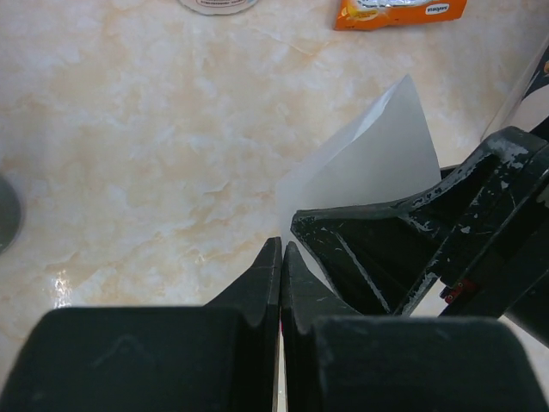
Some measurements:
Could you estimate how far pixel (253, 253) is from the camera?
roughly 32.4 cm
Compare pixel (229, 22) with pixel (500, 302): which one is closer to the camera?
pixel (500, 302)
distance camera pixel (217, 92)
roughly 33.8 cm
